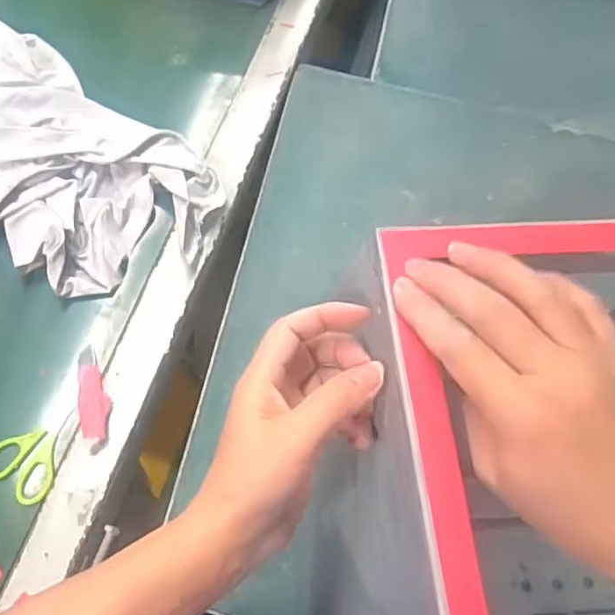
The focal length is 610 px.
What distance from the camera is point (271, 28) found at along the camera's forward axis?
2.418ft

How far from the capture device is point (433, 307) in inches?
10.95

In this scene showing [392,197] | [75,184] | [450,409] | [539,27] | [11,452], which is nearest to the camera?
[450,409]

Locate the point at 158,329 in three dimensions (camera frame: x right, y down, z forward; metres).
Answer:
(-0.146, 0.021, 0.580)

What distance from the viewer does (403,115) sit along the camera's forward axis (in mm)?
739

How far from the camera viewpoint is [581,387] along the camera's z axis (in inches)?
9.99

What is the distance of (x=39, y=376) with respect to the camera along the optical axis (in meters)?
0.549

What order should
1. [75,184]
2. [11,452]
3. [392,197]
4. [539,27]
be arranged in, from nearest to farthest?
[11,452], [75,184], [392,197], [539,27]

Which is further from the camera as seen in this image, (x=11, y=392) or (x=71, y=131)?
(x=71, y=131)

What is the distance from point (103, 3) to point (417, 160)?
1.462 ft

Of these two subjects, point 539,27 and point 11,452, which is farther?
point 539,27

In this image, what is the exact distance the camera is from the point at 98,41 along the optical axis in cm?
74.5

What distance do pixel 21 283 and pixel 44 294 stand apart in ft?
0.085

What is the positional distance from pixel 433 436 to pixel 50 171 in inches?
19.14

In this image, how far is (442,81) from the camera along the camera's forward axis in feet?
2.514

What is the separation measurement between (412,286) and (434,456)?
7.4cm

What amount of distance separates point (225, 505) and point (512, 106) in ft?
2.165

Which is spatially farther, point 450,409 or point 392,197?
point 392,197

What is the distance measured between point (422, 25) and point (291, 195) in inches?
11.70

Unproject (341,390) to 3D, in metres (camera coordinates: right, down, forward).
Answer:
(0.013, 0.036, 0.278)

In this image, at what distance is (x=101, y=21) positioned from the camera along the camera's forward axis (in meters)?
0.747

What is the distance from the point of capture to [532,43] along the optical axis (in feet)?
2.588

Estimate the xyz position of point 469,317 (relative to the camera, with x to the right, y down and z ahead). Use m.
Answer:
(0.065, 0.004, 0.269)
